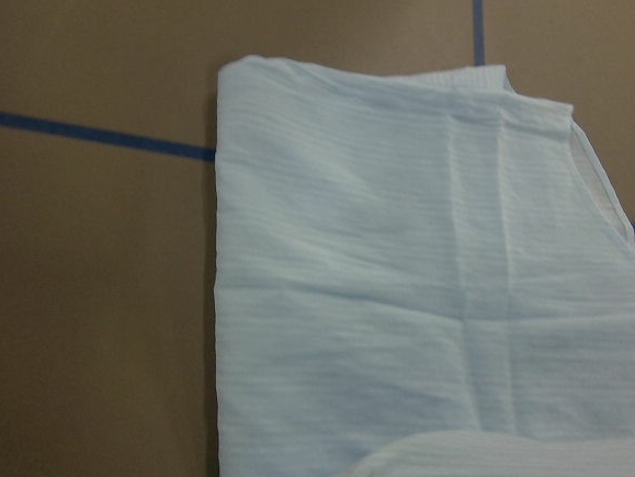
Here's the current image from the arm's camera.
- How far off is the shirt at (408, 302) from whoever took this picture? (in cm) Return JSON.
- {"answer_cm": 36.2}
- Can you tell how far the point at (4, 89) is from the camera? (in cm) Return JSON.
- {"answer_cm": 34.8}
- Please tell me the depth of the point at (159, 29) as seen from the camera. (in cm) Return JSON.
- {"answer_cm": 38.4}
- Which one is closer up, the point at (503, 48) or the point at (233, 98)? Return JSON.
- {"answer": "point at (233, 98)"}
- Please tell me the depth of the point at (397, 395) as seen from the camera. (in cm) Return JSON.
- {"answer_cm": 34.2}
